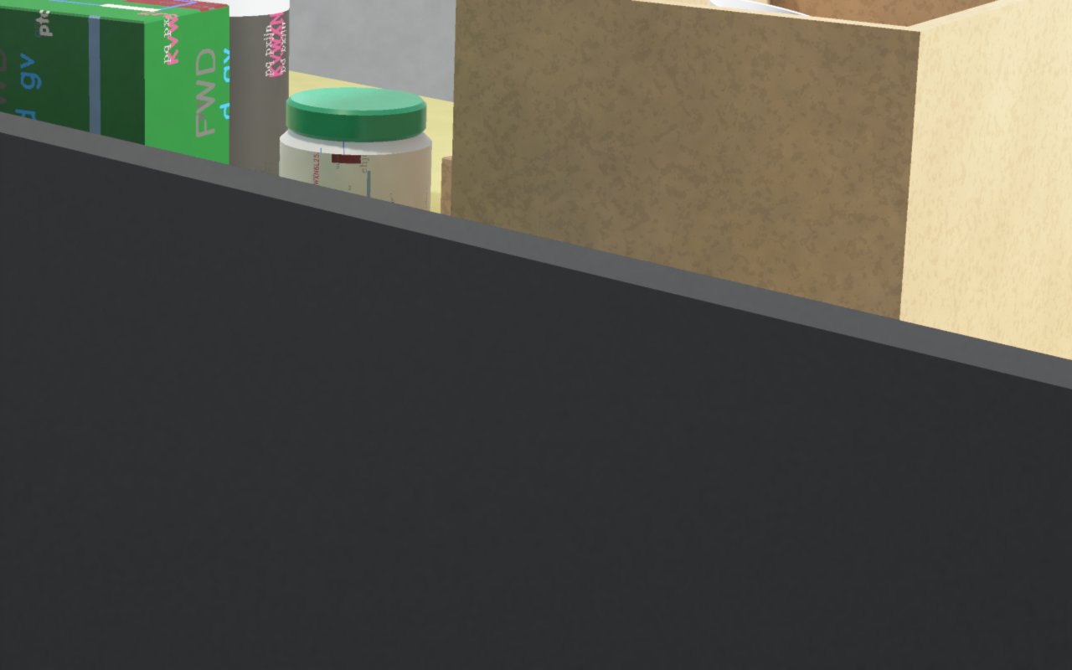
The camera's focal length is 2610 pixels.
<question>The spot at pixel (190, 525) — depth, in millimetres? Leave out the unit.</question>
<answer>731</answer>
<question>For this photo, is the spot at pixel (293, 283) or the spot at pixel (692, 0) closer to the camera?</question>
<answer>spot at pixel (293, 283)</answer>
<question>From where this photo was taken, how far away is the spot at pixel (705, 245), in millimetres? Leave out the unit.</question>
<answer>1022</answer>
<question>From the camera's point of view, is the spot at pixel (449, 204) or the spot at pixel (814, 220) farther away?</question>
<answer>spot at pixel (449, 204)</answer>
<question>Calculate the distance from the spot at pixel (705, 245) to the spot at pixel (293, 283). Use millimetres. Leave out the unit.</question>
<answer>362</answer>
